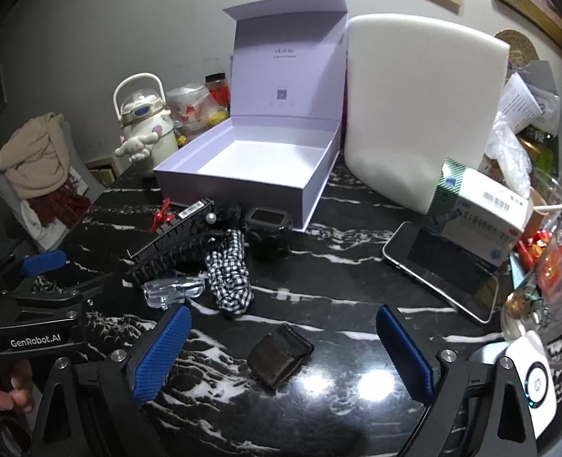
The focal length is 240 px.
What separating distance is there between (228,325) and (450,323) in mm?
208

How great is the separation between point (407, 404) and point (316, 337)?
9.8 centimetres

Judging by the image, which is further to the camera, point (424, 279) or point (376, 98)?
point (376, 98)

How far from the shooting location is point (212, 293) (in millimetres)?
215

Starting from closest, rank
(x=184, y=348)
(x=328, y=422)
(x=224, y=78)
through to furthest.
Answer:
(x=328, y=422), (x=184, y=348), (x=224, y=78)

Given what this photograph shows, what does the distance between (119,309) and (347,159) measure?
387 mm

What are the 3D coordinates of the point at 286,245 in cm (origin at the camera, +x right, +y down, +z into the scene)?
(0.6, 1.7, 23.0)

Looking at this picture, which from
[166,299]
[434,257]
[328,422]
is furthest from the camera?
[434,257]

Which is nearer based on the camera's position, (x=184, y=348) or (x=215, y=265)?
(x=184, y=348)

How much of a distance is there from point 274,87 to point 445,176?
0.333m

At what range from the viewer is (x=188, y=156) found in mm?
357

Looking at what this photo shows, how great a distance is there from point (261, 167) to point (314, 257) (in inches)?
7.91

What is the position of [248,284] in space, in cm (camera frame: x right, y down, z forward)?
(-2.9, 4.9, 20.0)

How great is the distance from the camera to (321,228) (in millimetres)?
270

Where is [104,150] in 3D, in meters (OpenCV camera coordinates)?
(-0.809, -0.366, 0.814)

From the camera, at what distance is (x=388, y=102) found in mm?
244

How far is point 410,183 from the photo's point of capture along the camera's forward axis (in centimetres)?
27.0

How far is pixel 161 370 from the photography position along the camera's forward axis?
0.233ft

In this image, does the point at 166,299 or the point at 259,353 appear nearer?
the point at 259,353

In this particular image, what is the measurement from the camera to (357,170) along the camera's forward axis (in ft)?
1.111

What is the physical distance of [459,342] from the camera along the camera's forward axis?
150 mm

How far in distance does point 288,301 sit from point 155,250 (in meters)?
0.159

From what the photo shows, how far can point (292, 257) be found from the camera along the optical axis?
0.242 metres
